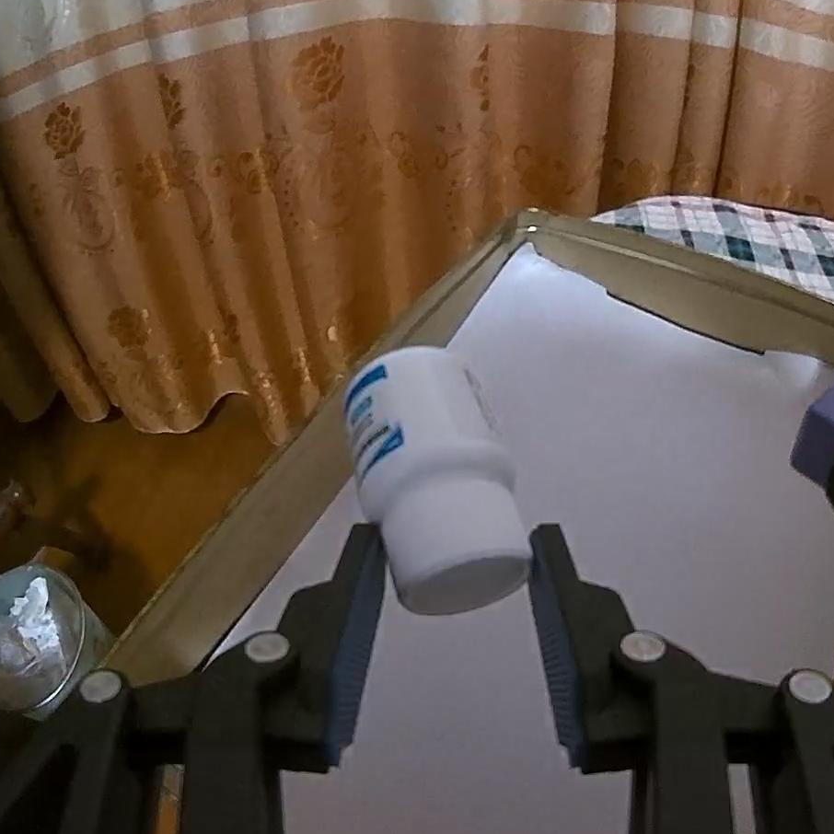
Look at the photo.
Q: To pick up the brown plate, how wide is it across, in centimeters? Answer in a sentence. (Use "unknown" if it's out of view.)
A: unknown
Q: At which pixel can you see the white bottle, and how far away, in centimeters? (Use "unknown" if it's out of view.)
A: (433, 475), 11.4 cm
